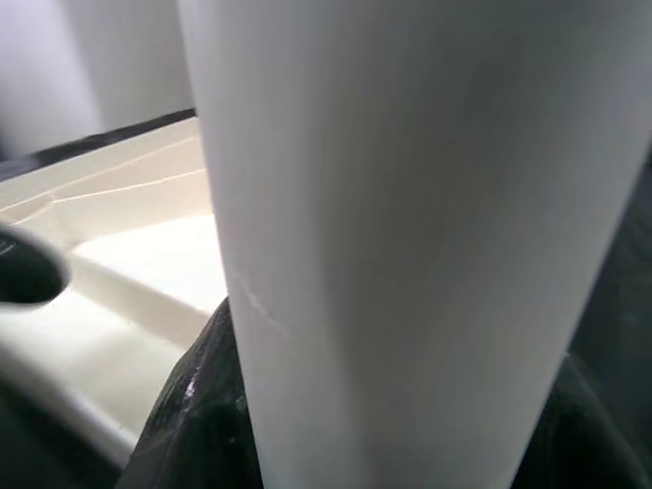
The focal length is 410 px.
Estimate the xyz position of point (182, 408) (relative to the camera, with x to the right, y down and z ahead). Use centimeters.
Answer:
(-2.1, 2.4, 5.9)

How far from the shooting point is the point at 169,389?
0.063 meters

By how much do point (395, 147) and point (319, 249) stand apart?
16 millimetres

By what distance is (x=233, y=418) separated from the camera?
6.0 centimetres

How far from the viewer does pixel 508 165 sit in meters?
0.046

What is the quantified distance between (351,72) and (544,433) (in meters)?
0.058

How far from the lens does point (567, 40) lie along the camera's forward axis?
0.042 meters

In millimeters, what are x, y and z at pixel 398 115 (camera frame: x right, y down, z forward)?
(8, -13, 44)

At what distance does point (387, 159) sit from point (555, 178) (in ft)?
0.067

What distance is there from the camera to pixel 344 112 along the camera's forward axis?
45 millimetres

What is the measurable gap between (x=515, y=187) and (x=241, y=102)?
0.034 metres

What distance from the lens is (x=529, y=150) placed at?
0.151 feet

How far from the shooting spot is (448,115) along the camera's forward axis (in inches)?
1.73

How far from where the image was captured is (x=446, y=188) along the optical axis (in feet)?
0.154

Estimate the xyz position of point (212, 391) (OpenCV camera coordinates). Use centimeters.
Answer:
(-1.7, 2.2, 6.0)

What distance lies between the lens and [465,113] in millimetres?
44
